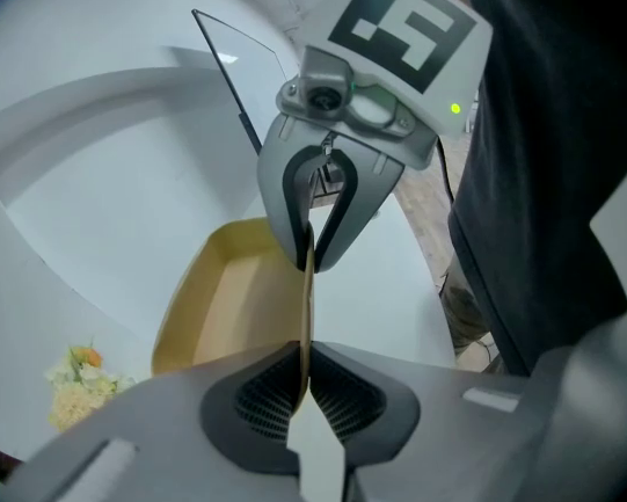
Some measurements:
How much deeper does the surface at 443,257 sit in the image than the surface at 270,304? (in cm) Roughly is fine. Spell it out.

Ninety-two centimetres

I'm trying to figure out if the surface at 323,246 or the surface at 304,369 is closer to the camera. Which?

The surface at 304,369

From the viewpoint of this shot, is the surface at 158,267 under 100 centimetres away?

Yes

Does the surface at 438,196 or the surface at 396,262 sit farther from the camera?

The surface at 438,196

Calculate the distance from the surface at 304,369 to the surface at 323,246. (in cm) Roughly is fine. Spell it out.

Nine centimetres

